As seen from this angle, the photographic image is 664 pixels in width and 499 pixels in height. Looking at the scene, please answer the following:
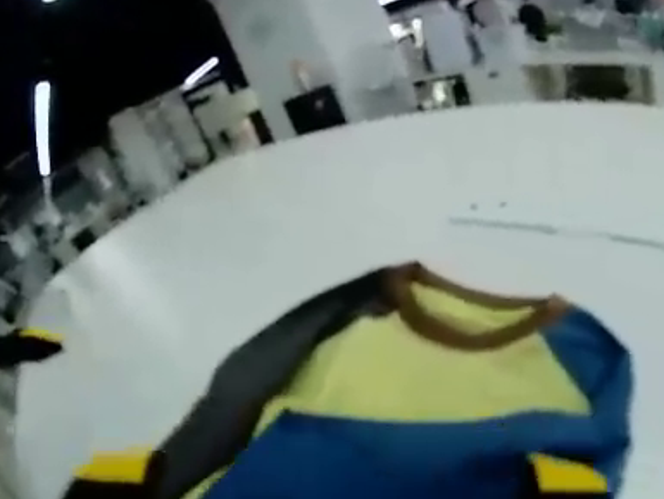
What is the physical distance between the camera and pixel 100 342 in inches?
18.04

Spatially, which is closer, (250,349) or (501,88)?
(250,349)

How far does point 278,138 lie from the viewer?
3.241 meters

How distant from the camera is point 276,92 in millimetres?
2942

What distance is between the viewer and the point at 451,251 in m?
0.335

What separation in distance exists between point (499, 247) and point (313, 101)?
249.6 cm

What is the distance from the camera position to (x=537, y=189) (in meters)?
0.379

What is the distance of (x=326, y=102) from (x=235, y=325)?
2513 millimetres

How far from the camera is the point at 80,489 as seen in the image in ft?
0.191

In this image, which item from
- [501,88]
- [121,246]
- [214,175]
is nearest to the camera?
[121,246]

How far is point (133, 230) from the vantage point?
1.174 metres

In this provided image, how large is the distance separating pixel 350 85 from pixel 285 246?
253.2cm

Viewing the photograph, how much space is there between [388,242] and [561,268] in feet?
0.618

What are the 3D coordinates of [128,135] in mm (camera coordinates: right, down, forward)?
(-3485, -2061, 5325)

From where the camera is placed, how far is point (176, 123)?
5869mm

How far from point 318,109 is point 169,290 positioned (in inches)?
90.99

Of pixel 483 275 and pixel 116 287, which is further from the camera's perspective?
pixel 116 287

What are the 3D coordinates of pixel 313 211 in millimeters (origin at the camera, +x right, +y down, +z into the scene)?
(-30, -60, 564)

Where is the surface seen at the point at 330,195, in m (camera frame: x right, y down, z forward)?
(-0.003, -0.090, 0.601)

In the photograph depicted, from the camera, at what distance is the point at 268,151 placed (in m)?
1.396

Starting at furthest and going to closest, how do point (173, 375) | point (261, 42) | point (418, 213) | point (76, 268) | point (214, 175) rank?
1. point (261, 42)
2. point (214, 175)
3. point (76, 268)
4. point (418, 213)
5. point (173, 375)

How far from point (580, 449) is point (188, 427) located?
0.246 m

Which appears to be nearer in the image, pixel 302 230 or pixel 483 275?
pixel 483 275
